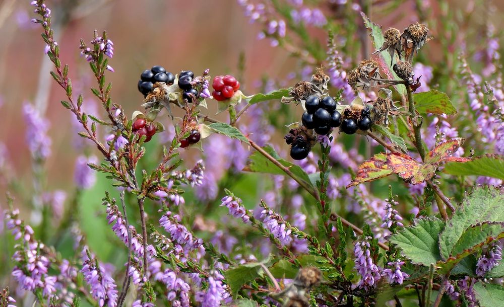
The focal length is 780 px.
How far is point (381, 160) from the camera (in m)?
0.293
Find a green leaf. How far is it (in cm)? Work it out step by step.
Position in the image: (377, 45)
Edge pixels: (362, 12), (403, 94)
Apparent span = √((403 − 362)² + (94 − 12)²) = 92 px
Actual span ≈ 3.7 cm
Distance from the camera = focal length × actual span ÷ apparent span = 780 × 3.7 ÷ 92 = 31.4 cm
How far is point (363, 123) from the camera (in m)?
0.294
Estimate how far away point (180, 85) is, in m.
0.304
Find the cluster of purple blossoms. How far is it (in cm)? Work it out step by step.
Position in the image: (29, 258)
Edge pixels: (12, 211), (45, 297)
Apparent span = √((45 − 12)² + (297 − 211)²) = 92 px
Actual span ≈ 3.8 cm
Distance from the camera = focal length × actual span ÷ apparent span = 780 × 3.8 ÷ 92 = 32.2 cm
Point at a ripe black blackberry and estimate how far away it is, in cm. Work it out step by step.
Position in the image: (321, 114)
Edge pixels: (306, 99), (332, 127)
Apparent span = √((332 − 306)² + (127 − 99)²) = 38 px
Actual span ≈ 1.4 cm
Distance from the camera = focal length × actual span ÷ apparent span = 780 × 1.4 ÷ 38 = 28.7 cm
